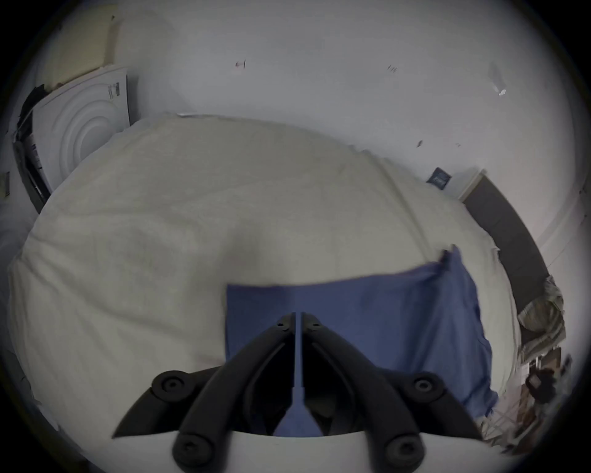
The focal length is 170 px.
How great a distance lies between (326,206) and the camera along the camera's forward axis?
1.191 ft

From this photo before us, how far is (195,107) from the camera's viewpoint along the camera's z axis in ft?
2.078

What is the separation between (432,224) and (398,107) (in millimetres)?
602

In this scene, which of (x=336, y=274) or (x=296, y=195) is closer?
(x=336, y=274)

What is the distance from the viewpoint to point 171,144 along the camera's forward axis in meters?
0.378

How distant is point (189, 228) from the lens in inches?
9.54

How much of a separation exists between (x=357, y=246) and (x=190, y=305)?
0.286 metres

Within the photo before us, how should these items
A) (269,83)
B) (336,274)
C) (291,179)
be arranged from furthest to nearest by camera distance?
(269,83), (291,179), (336,274)

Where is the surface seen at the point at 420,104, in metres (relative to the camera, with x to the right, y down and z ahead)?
(0.622, -0.662, 0.557)

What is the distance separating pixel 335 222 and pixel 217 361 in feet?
0.988

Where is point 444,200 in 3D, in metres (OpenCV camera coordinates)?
(0.823, -0.203, 0.731)

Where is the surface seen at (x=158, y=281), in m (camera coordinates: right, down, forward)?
(-0.180, 0.059, 0.180)

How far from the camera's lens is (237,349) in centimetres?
16.6

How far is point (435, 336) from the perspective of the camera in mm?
222

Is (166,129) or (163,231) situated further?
(166,129)

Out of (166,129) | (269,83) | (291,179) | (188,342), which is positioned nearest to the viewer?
(188,342)

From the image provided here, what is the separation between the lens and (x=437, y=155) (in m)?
0.750

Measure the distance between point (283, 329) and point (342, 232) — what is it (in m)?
0.264

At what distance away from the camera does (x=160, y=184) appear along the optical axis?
27.9 centimetres

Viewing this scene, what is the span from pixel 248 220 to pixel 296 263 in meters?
0.106

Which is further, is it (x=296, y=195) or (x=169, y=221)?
(x=296, y=195)

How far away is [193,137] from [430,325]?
758 millimetres

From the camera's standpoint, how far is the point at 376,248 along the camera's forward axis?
0.327m
